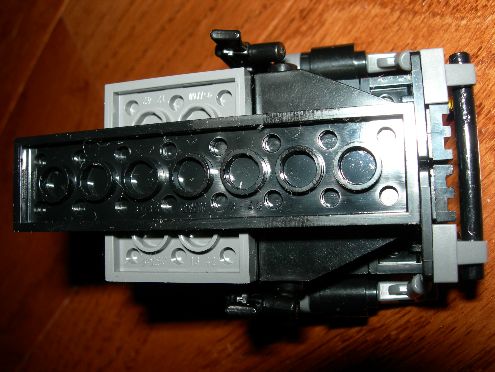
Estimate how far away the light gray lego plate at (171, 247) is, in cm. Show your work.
Edges: (182, 73), (182, 282)
Actual size ≈ 3.3 cm
Size in pixels = 282 − 73 = 209 px
Focal length ≈ 540 px
Depth = focal length × actual size / size in pixels = 540 × 3.3 / 209 = 8.5 cm
